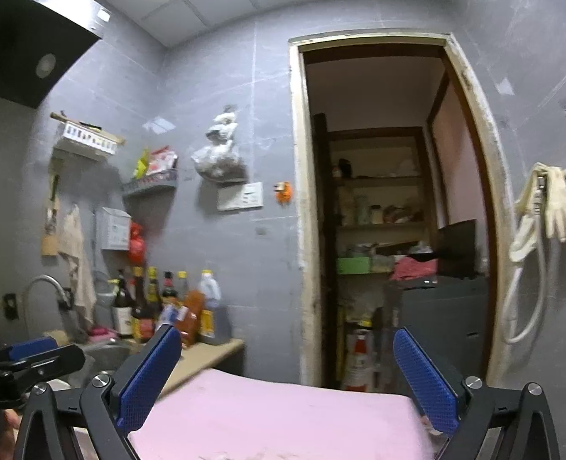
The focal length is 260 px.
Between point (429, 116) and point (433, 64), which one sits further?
point (429, 116)

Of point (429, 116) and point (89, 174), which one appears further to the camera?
point (429, 116)

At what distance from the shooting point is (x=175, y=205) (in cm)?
98.2

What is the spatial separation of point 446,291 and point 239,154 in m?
1.058

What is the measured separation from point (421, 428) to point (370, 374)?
1.428m

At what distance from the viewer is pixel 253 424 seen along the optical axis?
1.105 feet

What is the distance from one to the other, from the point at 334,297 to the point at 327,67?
1604mm

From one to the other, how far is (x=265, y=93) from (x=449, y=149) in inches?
50.05

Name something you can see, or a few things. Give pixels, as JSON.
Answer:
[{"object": "range hood", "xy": [25, 47]}]

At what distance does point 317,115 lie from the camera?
5.765ft

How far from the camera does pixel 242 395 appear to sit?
437 millimetres

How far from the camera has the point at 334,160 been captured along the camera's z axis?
216.2cm

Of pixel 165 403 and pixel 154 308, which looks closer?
pixel 165 403

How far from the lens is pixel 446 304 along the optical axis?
0.954 metres

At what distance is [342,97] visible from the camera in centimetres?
193.2

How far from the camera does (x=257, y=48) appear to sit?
96.7cm

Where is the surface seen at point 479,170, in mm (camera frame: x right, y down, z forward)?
(755, -253, 752)

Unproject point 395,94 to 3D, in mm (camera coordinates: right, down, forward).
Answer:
(919, -1149, 1758)
